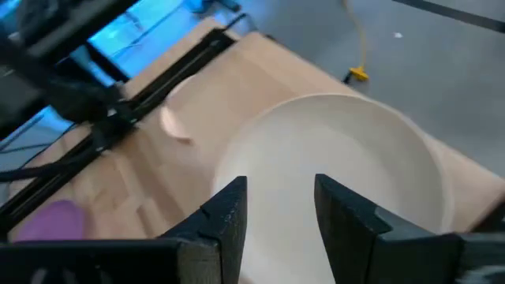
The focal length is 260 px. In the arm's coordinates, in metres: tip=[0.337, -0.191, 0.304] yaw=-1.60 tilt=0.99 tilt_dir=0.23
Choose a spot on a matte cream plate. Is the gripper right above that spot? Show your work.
Matte cream plate: pixel (335, 135)
Going straight down, the gripper lands at: (343, 271)
Offset right in the picture ~ 0.025 m (measured in the arm's xy plane; from this camera angle, the point appears left of the landing spot)
Offset up in the picture ~ 0.113 m
Picture right, in the arm's axes = (cos(yaw), sin(yaw)) = (cos(-1.60), sin(-1.60)) = (-0.029, -1.000)
Picture up, in the arm's axes = (-sin(yaw), cos(yaw)) = (1.000, -0.029)
Move = offset right * picture right + offset up * picture up = 0.025 * (-0.029, -1.000) + 0.113 * (1.000, -0.029) = (0.112, -0.028) m
New position = tip + move = (0.337, -0.191) + (0.112, -0.028) = (0.449, -0.219) m
Distance to move = sqrt(0.112**2 + (-0.028)**2) = 0.115 m
Lined up (within 0.02 m)? 0.115 >= 0.02, so no
